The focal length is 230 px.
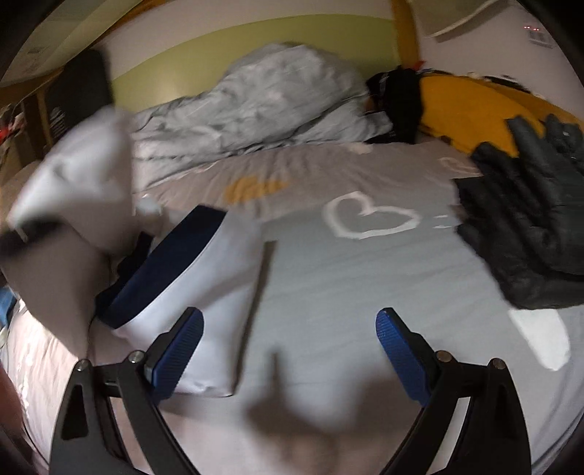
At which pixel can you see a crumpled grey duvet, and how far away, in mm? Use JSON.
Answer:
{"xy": [263, 99], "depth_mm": 530}

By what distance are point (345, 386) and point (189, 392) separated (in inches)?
5.04

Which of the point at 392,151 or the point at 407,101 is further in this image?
the point at 407,101

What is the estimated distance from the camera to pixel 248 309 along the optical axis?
7.62 inches

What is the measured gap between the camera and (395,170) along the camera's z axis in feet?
1.299

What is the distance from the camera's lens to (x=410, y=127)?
54.8 cm

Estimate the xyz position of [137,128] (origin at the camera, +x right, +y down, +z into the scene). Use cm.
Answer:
(-57.2, -44.2, 60.7)

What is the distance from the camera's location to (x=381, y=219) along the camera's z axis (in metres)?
0.281

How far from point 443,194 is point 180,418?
44.9cm

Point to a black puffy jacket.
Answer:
(529,227)

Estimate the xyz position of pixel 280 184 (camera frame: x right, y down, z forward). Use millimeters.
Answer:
(-19, -121, 425)

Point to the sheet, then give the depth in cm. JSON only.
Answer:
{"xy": [329, 292], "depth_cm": 21.2}

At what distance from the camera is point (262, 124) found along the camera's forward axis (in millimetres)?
539

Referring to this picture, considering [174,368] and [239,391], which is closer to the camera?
[174,368]

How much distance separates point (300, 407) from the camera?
134 millimetres

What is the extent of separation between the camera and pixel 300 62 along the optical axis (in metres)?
0.470

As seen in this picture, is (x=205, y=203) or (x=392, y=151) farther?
(x=392, y=151)

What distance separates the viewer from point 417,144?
52.0 centimetres

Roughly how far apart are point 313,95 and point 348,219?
42.9cm

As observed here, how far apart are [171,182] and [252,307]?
548mm
